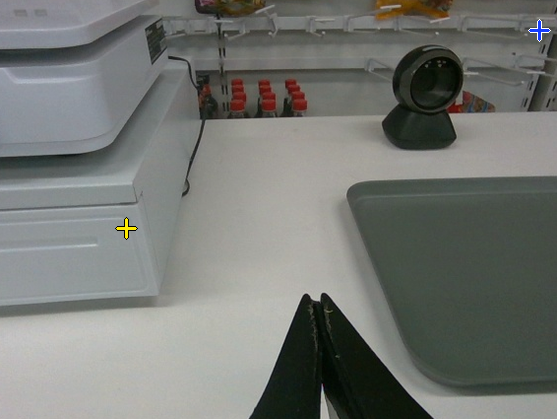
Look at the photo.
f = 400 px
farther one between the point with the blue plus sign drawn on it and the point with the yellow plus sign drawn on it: the point with the blue plus sign drawn on it
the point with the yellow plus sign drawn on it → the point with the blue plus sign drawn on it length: 1240 millimeters
